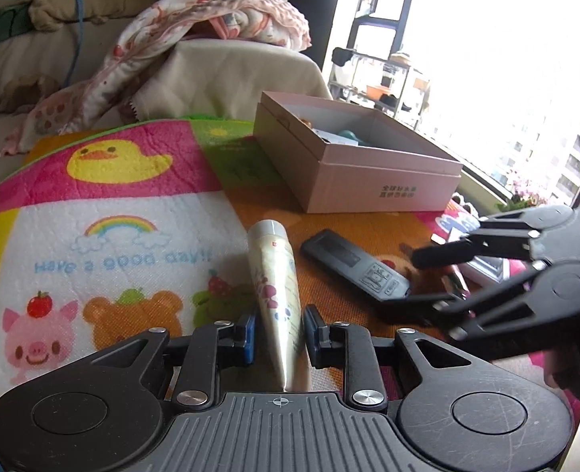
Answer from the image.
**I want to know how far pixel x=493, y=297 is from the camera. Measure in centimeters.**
around 12 centimeters

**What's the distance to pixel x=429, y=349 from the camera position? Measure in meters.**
around 0.08 meters

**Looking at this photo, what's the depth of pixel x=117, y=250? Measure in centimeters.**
around 18 centimeters

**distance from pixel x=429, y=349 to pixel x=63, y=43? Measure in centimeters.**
around 114 centimeters

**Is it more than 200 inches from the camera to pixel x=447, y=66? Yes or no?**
no

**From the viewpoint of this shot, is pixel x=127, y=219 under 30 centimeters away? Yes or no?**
yes

